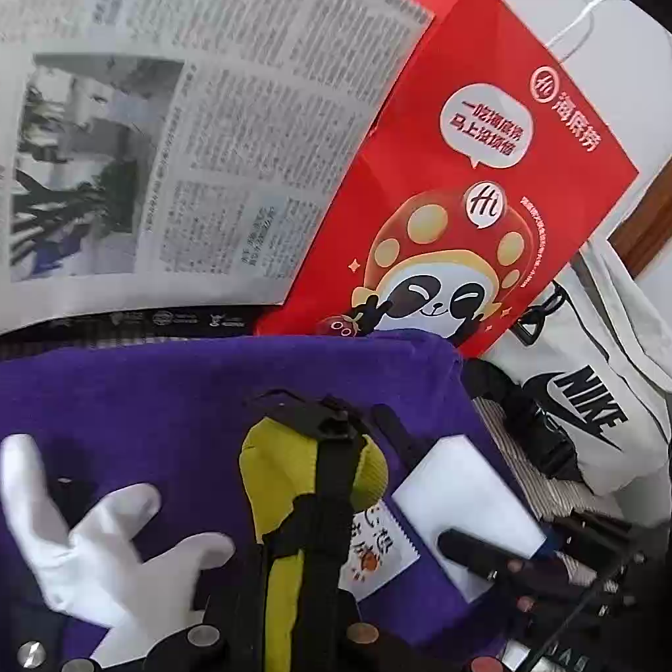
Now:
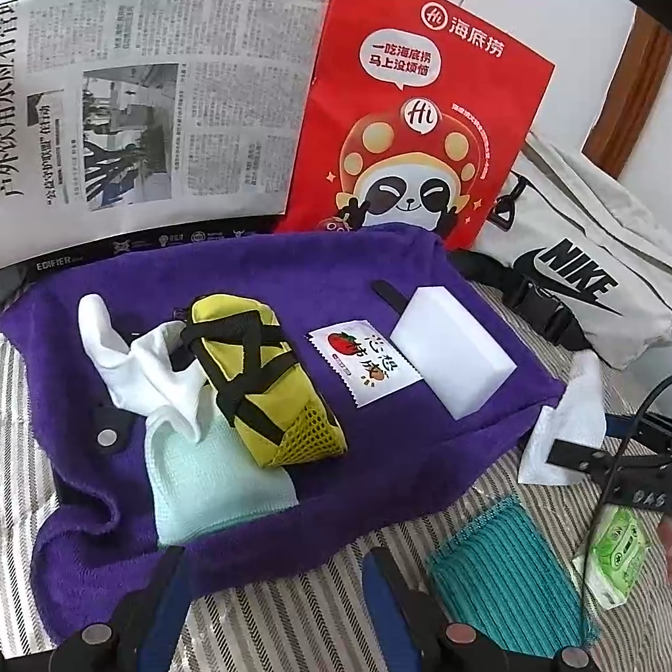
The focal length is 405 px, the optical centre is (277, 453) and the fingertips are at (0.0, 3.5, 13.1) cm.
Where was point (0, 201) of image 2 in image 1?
out of view
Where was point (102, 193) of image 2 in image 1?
[33, 255]
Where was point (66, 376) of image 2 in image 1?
out of view
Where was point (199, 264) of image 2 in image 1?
[160, 375]
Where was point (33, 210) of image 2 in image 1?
out of view
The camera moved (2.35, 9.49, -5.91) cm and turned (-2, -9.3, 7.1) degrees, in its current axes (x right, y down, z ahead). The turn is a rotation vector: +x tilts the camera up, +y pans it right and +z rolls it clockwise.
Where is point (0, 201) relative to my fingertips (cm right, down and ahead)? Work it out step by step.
Match in image 1: out of view, so can't triangulate
Depth ≈ 16.1 cm
Right of the camera ≈ -16.3 cm
Down from the camera ≈ -14.8 cm
From the fingertips = (right, down, depth) − fingertips = (-16.3, -14.8, 16.1) − (0.0, 3.5, 13.1) = (-16.3, -18.3, 3.0) cm
Between the fingers? no
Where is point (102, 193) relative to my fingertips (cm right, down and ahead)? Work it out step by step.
Match in image 1: (33, 255)
Lens distortion: too large to triangulate
Depth ≈ 21.0 cm
Right of the camera ≈ -11.7 cm
Down from the camera ≈ -17.4 cm
From the fingertips = (right, down, depth) − fingertips = (-11.7, -17.4, 21.0) − (0.0, 3.5, 13.1) = (-11.7, -20.9, 7.9) cm
Between the fingers? no
